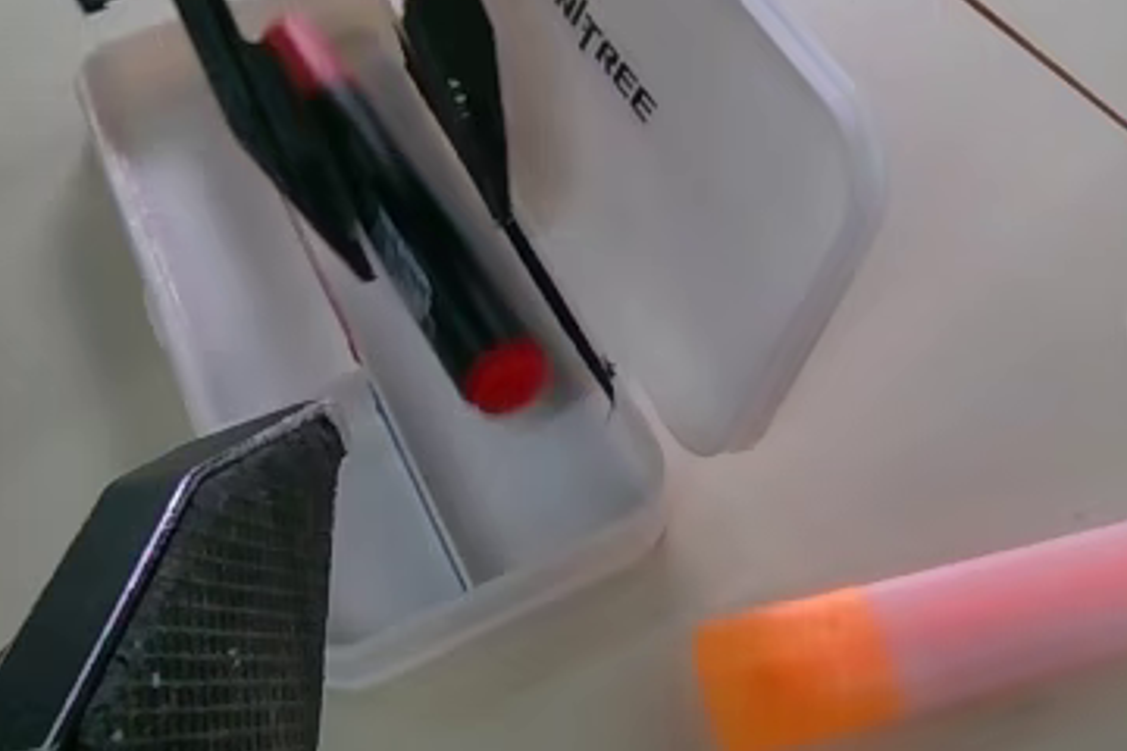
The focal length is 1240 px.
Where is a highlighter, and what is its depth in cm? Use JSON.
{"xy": [853, 661], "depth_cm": 24.5}
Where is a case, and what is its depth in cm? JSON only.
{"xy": [693, 154], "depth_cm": 25.0}
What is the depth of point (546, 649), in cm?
25.4
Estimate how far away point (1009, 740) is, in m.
0.247
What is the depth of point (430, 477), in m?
0.274
